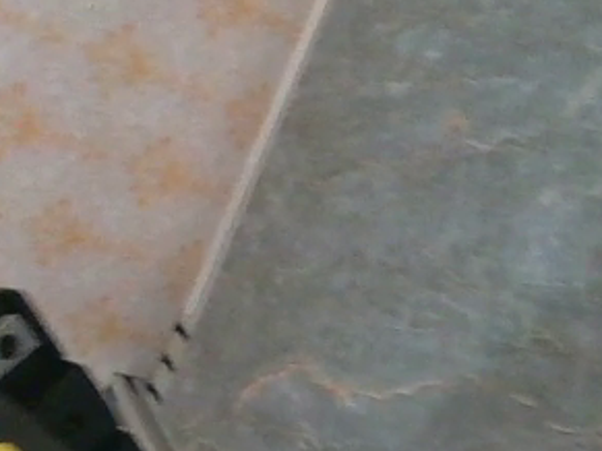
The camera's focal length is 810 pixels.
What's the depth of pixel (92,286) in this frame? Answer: about 66.2 cm
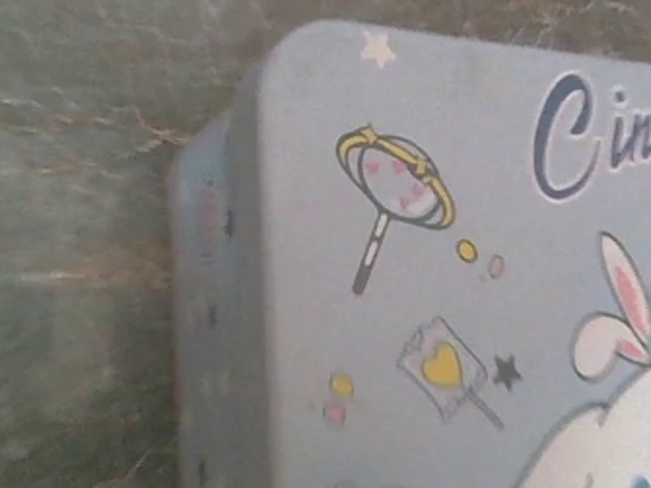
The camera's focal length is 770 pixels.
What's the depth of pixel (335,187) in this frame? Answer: about 11.6 cm
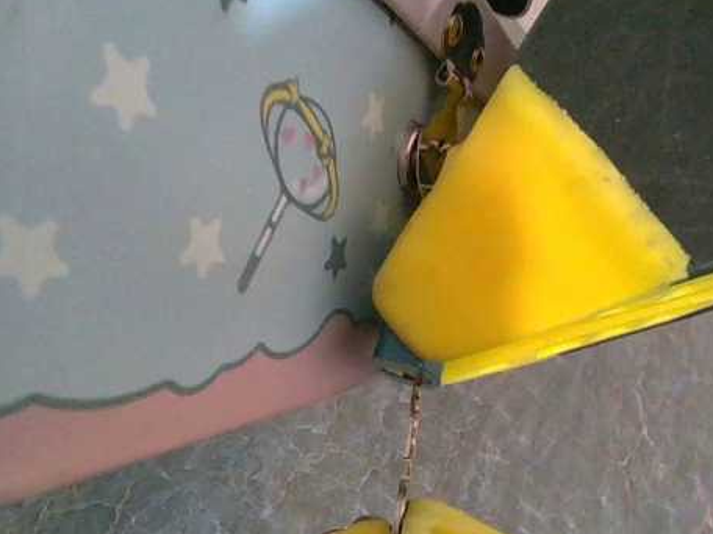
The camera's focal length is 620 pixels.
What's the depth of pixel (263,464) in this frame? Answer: about 21.1 cm
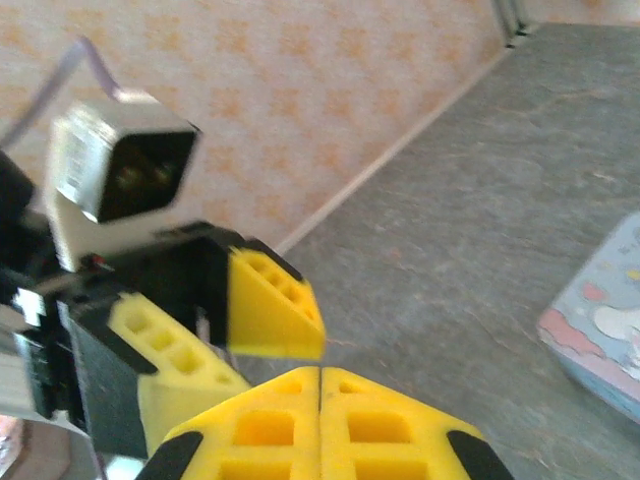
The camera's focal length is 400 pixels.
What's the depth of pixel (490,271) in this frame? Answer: about 42.5 cm
